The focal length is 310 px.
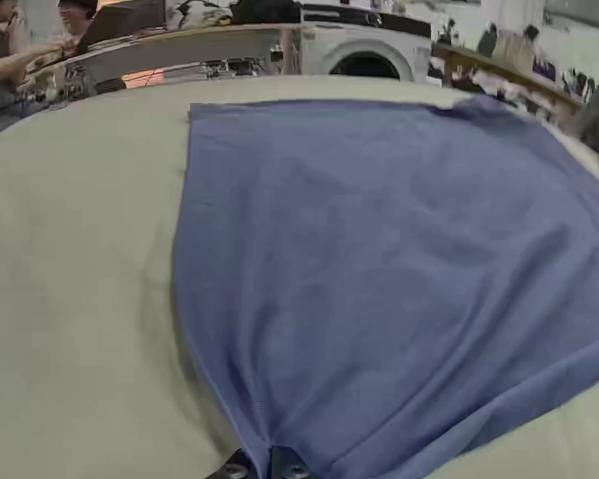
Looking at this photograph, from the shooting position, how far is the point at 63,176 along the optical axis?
27.0 centimetres

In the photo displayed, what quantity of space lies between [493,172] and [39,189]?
49.8 cm

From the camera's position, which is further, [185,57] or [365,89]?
[185,57]

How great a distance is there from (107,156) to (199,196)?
0.16 metres

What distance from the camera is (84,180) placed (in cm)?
25.7

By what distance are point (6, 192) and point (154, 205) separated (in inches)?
9.14

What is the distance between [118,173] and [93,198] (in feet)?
0.15

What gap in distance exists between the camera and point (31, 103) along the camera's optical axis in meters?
1.03

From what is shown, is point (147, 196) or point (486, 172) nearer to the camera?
point (147, 196)

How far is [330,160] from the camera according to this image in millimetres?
281

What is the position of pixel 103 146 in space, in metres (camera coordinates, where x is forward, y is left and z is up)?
(0.332, 0.233, 0.127)

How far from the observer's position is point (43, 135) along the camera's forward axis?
0.45m

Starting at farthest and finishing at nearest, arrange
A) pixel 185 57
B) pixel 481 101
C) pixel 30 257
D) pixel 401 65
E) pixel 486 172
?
pixel 401 65 → pixel 185 57 → pixel 481 101 → pixel 486 172 → pixel 30 257

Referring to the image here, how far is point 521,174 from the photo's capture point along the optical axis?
35.1cm

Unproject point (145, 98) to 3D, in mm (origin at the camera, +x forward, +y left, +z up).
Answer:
(622, 330, 339)

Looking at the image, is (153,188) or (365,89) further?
(365,89)

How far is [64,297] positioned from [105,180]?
0.470 feet

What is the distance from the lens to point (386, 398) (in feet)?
0.46

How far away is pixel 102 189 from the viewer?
23.8 centimetres

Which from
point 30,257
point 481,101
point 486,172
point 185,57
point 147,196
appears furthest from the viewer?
point 185,57

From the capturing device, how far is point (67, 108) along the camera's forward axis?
2.344ft

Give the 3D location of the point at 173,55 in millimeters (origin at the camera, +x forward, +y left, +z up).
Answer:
(1016, 435, 720)

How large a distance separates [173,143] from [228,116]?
0.311 feet
